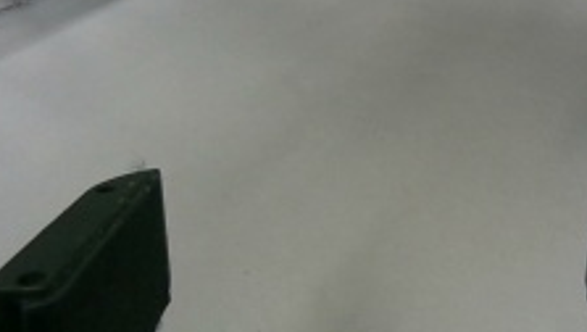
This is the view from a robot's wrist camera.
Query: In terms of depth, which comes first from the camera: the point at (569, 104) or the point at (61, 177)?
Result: When the point at (569, 104) and the point at (61, 177) are compared by distance to the camera, the closer is the point at (61, 177).
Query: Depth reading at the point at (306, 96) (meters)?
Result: The camera sees the point at (306, 96) at a depth of 0.242 m.
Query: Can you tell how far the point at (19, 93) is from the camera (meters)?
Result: The distance from the camera to the point at (19, 93) is 0.228 m.
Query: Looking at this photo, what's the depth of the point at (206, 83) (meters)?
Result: The camera's distance to the point at (206, 83) comes out to 0.243 m.
